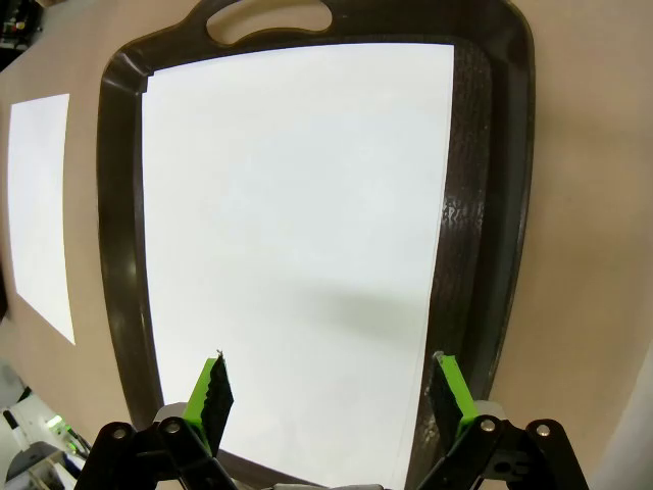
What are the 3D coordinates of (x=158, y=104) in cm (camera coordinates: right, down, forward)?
(-12.6, -11.0, 23.4)

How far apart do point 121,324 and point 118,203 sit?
0.10 meters

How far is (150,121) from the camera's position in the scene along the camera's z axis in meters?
0.24

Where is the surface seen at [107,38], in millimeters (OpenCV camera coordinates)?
(-202, -196, 249)

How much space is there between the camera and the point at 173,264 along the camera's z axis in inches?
10.11

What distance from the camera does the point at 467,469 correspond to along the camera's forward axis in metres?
0.07

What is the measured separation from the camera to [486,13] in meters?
0.13

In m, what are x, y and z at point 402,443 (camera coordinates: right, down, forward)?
(0.046, 0.121, 0.215)

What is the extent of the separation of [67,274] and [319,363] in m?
0.31

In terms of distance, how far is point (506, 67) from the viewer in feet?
0.48

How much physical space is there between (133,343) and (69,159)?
197mm

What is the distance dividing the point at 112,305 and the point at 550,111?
0.33 m

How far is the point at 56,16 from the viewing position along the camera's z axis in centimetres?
28.1

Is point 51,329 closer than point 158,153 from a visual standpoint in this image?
No

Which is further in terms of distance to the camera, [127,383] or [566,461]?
[127,383]

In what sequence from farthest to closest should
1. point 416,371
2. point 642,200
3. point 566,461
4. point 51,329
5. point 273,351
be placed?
1. point 51,329
2. point 273,351
3. point 416,371
4. point 642,200
5. point 566,461

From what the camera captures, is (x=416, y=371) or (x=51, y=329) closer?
(x=416, y=371)

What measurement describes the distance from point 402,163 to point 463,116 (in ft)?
0.13

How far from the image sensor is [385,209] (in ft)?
0.62

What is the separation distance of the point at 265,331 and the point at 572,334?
185 millimetres

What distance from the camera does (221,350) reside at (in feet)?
0.84

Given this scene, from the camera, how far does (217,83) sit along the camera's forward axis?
0.21 meters

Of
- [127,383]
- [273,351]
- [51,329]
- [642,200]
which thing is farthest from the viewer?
[51,329]
